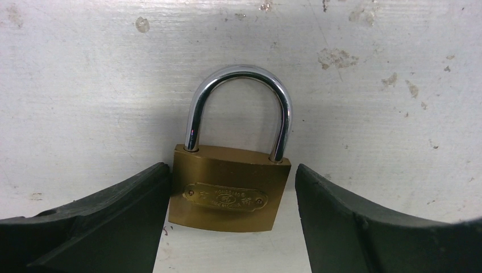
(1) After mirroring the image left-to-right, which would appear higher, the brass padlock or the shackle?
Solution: the shackle
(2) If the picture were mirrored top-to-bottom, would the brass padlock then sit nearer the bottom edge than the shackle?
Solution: no
